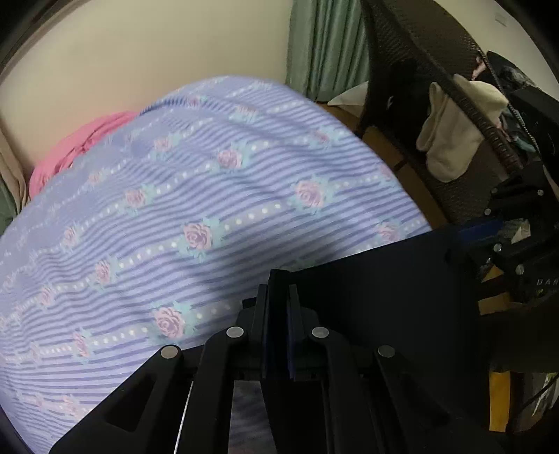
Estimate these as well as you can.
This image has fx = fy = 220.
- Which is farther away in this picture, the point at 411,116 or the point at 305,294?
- The point at 411,116
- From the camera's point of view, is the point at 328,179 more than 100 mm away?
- Yes
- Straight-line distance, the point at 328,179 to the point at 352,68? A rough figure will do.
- 1253 mm
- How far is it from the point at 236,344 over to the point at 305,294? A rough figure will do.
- 61 mm
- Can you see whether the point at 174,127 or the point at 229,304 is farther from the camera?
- The point at 174,127
